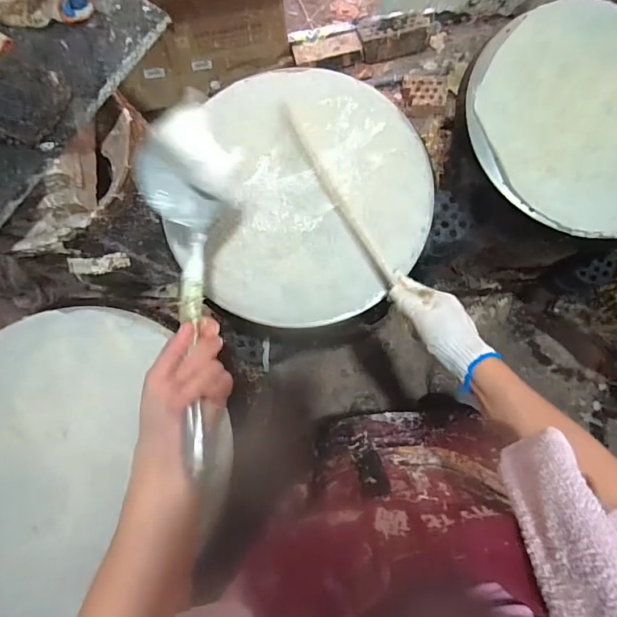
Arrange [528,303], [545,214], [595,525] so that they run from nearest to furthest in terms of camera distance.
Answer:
[595,525] → [545,214] → [528,303]

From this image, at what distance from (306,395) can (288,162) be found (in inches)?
34.10

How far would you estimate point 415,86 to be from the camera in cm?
141.3

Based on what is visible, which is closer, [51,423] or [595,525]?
[595,525]

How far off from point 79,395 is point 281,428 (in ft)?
2.578

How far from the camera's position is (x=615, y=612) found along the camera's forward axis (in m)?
0.208

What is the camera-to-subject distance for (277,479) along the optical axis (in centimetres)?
132.7

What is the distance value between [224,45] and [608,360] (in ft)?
5.281

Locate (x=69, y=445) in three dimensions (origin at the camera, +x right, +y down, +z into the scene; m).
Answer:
(-0.298, 0.171, 0.638)

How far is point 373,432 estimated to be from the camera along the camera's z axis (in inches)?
32.41

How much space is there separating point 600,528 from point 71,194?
789 mm

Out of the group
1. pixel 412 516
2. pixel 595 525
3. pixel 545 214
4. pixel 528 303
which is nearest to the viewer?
pixel 595 525

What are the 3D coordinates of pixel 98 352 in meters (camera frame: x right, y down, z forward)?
(-0.267, 0.054, 0.636)

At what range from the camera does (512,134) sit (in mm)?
637

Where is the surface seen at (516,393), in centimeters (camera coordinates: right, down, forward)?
(21.9, 8.8, 45.6)

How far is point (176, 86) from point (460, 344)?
1.447 metres

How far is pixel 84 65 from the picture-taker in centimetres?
69.4

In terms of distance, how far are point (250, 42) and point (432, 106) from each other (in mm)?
651

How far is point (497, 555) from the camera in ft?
0.888

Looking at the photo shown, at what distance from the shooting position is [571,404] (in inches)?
53.01

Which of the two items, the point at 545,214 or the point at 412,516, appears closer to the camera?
the point at 412,516

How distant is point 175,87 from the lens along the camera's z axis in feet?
5.063

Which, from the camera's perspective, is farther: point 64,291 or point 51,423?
point 64,291
